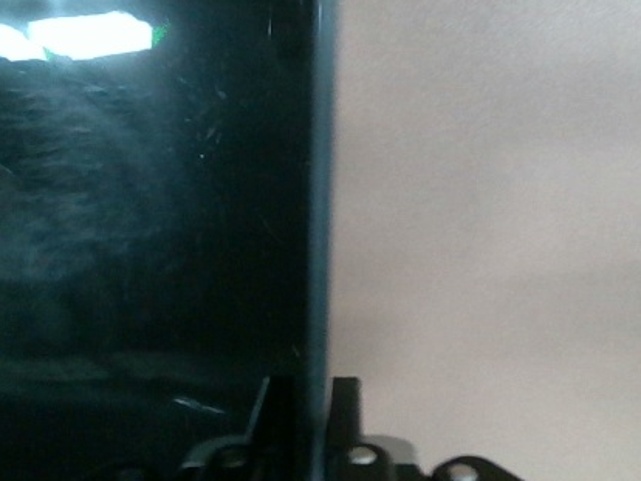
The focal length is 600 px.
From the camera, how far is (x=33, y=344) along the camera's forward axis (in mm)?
246

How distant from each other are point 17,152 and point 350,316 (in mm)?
145

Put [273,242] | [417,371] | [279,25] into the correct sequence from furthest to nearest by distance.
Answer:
1. [417,371]
2. [273,242]
3. [279,25]

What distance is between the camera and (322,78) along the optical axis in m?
0.12

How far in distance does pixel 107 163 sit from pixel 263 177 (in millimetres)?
61

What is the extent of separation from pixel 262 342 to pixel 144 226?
0.210 feet

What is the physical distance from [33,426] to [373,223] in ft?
0.52

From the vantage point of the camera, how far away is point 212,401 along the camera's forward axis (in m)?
0.24

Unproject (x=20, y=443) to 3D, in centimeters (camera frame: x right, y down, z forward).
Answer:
(-11.9, 8.1, 25.1)

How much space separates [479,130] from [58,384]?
0.19 meters

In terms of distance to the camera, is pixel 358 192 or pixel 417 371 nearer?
pixel 358 192

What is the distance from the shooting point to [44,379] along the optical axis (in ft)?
0.81

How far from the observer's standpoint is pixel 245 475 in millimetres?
117

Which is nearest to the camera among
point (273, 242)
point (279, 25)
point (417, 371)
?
point (279, 25)

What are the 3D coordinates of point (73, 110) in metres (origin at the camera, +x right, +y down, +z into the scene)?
(-0.092, -0.049, 0.225)

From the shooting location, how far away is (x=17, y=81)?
0.22 meters

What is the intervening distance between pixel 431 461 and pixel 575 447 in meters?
0.06

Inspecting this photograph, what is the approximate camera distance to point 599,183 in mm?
226

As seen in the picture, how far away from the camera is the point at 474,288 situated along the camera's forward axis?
0.798ft

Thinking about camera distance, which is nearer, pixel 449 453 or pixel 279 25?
pixel 279 25

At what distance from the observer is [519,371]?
0.25m

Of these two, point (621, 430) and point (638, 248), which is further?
point (621, 430)

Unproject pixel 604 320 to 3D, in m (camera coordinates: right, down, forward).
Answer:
(0.117, 0.033, 0.244)
